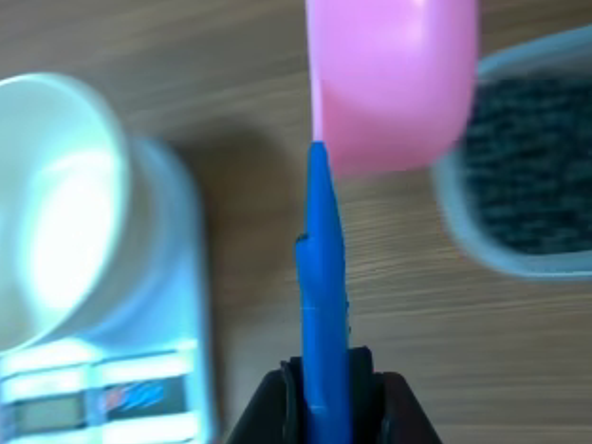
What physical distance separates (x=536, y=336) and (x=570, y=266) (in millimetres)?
80

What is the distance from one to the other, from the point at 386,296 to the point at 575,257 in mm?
128

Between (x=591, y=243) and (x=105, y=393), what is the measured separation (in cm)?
30.4

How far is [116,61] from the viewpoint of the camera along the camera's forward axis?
49.1 cm

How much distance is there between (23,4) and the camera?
0.543 m

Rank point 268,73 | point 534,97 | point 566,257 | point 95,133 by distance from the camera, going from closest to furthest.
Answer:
1. point 566,257
2. point 534,97
3. point 95,133
4. point 268,73

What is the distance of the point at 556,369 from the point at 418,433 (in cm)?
29.6

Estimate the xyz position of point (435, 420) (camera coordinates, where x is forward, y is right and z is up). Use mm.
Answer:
(352, 80, -112)

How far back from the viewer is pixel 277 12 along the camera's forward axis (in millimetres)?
447

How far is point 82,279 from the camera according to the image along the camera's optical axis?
409mm

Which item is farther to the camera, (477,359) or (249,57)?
(249,57)

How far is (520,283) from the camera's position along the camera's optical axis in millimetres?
349

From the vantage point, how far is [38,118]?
0.404 m

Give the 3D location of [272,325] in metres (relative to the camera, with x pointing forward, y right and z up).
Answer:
(0.399, -0.014, -0.065)

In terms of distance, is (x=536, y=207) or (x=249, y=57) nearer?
(x=536, y=207)

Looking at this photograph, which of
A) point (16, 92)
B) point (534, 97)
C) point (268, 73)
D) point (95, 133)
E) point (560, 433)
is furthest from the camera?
point (268, 73)

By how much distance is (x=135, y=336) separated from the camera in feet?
1.328

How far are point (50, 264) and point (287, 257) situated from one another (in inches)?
6.22

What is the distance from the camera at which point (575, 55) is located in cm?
29.9

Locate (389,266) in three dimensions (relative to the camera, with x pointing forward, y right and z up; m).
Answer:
(0.378, 0.059, -0.027)

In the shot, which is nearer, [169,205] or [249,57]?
[169,205]

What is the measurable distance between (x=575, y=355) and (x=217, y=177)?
0.255m

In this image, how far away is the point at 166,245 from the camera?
0.400m
